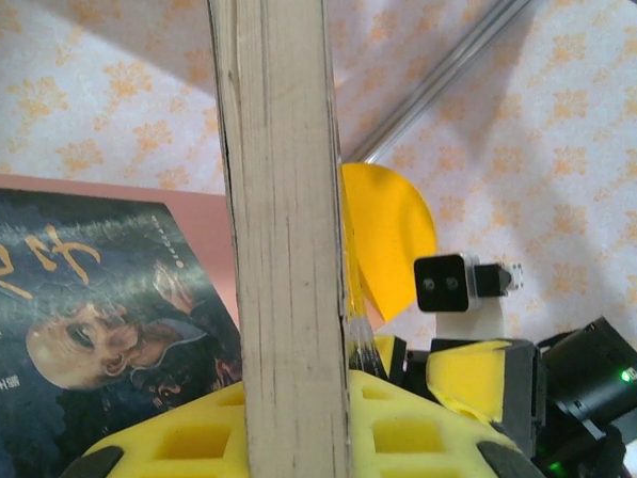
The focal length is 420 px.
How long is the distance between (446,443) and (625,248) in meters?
0.716

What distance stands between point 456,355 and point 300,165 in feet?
0.571

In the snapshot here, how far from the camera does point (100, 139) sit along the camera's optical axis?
519 mm

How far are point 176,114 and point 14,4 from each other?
0.689ft

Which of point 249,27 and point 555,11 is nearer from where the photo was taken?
point 249,27

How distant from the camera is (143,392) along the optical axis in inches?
7.45

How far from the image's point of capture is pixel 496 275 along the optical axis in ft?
0.937

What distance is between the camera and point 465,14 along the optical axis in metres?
0.706

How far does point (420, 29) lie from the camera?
2.228ft

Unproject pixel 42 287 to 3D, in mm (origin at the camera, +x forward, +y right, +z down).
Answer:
(185, -125, 22)

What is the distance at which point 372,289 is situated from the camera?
51.4 centimetres

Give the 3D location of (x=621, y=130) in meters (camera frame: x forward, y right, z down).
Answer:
(0.644, 0.459, -0.164)

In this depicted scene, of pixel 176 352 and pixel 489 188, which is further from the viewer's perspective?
pixel 489 188

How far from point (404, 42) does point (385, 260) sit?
39.3 cm

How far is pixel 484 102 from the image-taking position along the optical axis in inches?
29.79

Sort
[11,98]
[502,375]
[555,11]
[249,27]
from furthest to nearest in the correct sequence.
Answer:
[555,11] > [11,98] > [502,375] > [249,27]

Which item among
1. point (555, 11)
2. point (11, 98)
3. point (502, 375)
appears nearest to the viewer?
point (502, 375)

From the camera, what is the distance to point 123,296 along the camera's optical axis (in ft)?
0.705

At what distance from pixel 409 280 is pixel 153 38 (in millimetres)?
396

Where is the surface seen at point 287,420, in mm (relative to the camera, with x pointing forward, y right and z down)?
(54, -4, 23)

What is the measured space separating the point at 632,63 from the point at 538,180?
0.209 metres

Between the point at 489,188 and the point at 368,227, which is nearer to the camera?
the point at 368,227

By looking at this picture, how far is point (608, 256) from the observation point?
642 mm
